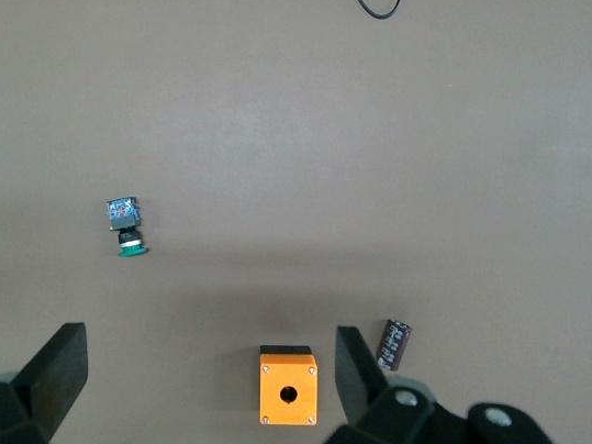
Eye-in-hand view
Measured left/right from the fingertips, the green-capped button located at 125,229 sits 14.5 cm to the left.
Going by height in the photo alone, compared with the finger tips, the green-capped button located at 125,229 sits higher.
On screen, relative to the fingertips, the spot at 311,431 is lower.
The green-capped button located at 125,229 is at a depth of 57.8 cm.
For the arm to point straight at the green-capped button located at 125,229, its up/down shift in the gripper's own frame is 5.2 cm down.
